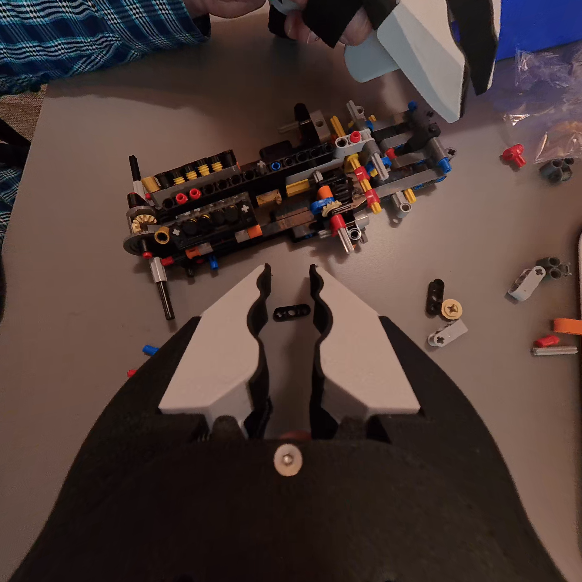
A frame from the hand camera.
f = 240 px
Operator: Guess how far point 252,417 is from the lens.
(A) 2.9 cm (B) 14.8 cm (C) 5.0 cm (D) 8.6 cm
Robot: B
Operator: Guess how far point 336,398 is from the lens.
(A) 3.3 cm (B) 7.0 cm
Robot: B
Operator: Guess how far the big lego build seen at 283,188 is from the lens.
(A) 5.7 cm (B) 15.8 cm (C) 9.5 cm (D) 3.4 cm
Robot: B
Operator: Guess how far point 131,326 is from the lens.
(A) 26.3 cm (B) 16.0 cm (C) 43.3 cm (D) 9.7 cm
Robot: B
